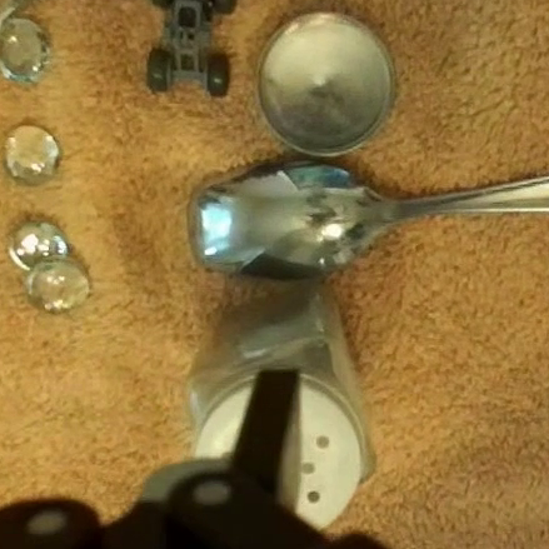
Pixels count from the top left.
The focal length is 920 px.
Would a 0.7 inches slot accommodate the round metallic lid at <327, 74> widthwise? No.
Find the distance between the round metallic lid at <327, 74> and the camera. 293 millimetres.
